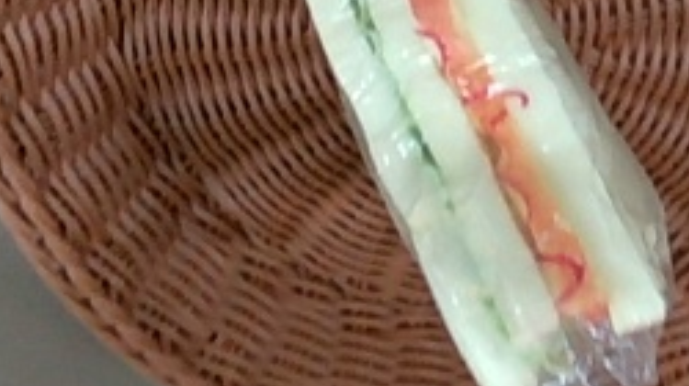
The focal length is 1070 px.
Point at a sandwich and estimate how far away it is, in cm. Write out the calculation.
Position in the image: (475, 144)
Endpoints: (378, 183), (582, 81)
Span in the image = sqrt((582 - 378)^2 + (183 - 81)^2) = 228 px
True span ≈ 5.6 cm
Distance = focal length * true span / span in the image = 1070 * 5.6 / 228 = 26.3 cm
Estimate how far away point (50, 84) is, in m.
0.32
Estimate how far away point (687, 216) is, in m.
0.35
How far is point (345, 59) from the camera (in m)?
0.28
